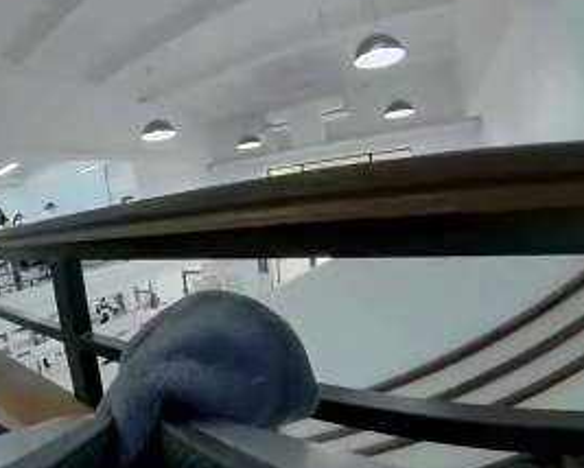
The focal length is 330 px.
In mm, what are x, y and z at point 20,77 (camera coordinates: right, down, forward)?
(-4338, -2912, 4107)

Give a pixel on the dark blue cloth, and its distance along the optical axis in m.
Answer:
(182,364), 0.096 m

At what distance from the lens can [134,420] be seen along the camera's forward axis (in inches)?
3.30

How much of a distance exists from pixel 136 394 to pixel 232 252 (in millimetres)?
264

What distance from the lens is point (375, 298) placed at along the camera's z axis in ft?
6.704

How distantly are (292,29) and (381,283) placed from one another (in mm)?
5157

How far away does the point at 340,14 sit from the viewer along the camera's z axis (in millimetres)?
5348

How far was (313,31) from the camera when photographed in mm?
5691

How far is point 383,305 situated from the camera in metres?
2.019

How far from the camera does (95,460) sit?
0.070m

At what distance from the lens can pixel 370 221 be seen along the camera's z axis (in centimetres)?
29.0

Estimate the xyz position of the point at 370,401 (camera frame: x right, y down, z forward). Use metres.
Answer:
(0.089, 0.164, 0.338)

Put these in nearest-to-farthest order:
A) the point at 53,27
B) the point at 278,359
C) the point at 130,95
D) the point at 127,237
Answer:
1. the point at 278,359
2. the point at 127,237
3. the point at 53,27
4. the point at 130,95

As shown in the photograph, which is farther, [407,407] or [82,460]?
[407,407]

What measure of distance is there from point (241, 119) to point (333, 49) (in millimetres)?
2480

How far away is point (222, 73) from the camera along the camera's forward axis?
592.1cm

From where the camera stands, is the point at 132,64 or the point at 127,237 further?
the point at 132,64

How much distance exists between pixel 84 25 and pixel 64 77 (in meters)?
1.639
